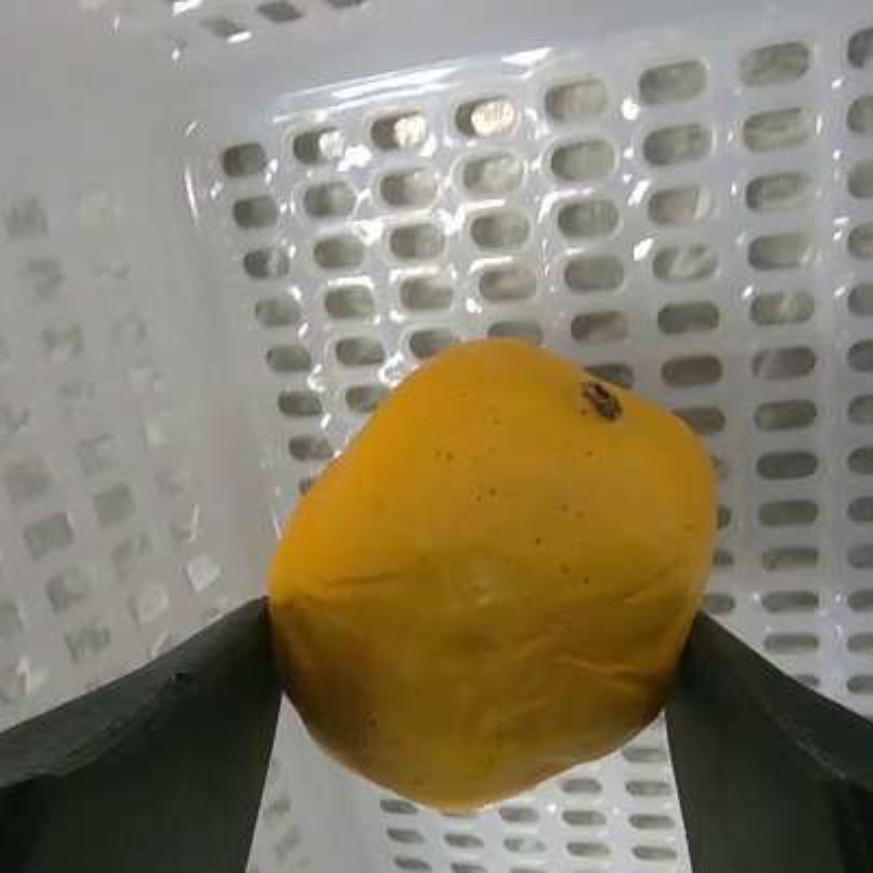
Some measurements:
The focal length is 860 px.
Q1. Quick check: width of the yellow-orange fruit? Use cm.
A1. roughly 5.7 cm

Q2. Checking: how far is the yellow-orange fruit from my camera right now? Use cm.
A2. roughly 11.1 cm

